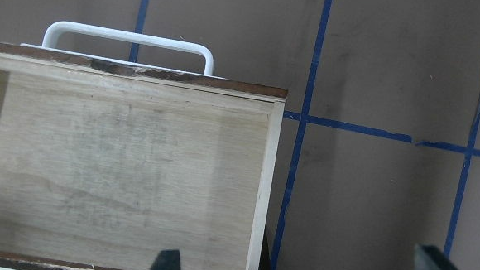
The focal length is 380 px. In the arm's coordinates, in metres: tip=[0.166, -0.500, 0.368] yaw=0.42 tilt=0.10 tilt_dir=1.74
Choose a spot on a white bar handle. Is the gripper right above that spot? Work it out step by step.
White bar handle: at (60, 27)
Going straight down, the gripper lands at: (274, 174)
Error right in the image ≈ -0.209 m
Error up in the image ≈ 0.148 m
Image right, in the arm's axes = (cos(yaw), sin(yaw)) = (cos(0.42), sin(0.42)) = (0.913, 0.408)
Image up, in the arm's axes = (-sin(yaw), cos(yaw)) = (-0.408, 0.913)
Move = error right × image right + error up × image up = -0.209 × (0.913, 0.408) + 0.148 × (-0.408, 0.913) = (-0.251, 0.050) m
Target = tip + move = (0.166, -0.500) + (-0.251, 0.050) = (-0.085, -0.450) m
Length of the move = √((-0.251)² + 0.050²) = 0.256 m
Lined up (within 0.02 m)? 0.256 ≥ 0.02, so no
